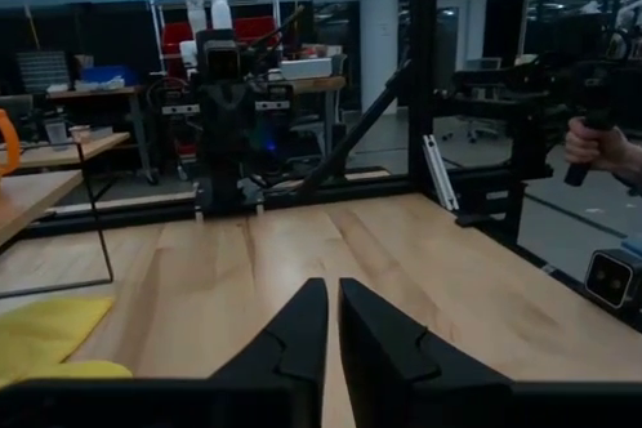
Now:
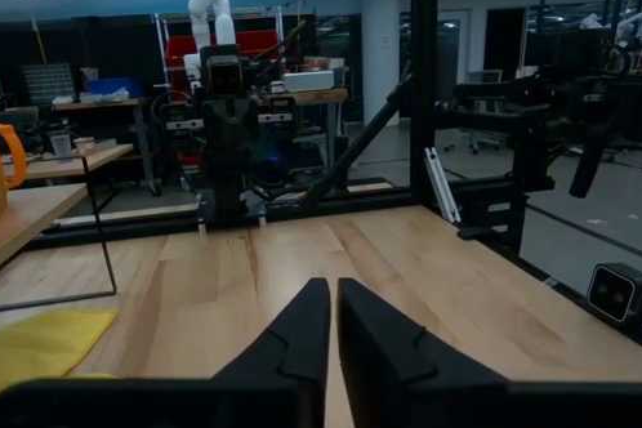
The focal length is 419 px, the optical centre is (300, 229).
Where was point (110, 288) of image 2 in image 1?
[106, 276]
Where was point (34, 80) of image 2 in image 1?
[28, 68]
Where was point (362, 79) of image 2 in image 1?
[360, 67]
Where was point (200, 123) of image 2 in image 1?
[196, 108]
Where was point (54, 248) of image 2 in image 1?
[51, 236]
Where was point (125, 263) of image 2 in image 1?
[122, 251]
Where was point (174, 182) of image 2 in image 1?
[171, 171]
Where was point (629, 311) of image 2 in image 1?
[626, 297]
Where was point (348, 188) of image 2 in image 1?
[346, 176]
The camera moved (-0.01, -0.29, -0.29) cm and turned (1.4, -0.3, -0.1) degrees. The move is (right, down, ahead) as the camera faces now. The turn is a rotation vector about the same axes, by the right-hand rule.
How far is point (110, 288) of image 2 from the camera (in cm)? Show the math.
Same point in image 1: (106, 276)
Lens distortion: small
With the camera's turn undone = (106, 276) rotated by (-1.4, 0.3, 0.1) degrees = (108, 286)
Parallax in x = 108 - 110 = -2 px, too small to triangulate
Depth by eye: about 56.6 cm
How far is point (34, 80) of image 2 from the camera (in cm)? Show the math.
Same point in image 1: (28, 68)
Lens distortion: small
With the camera's turn undone = (28, 68) rotated by (-1.4, 0.3, 0.1) degrees = (34, 80)
Parallax in x = 34 - 34 = 0 px, too small to triangulate
Depth by eye: about 433.6 cm
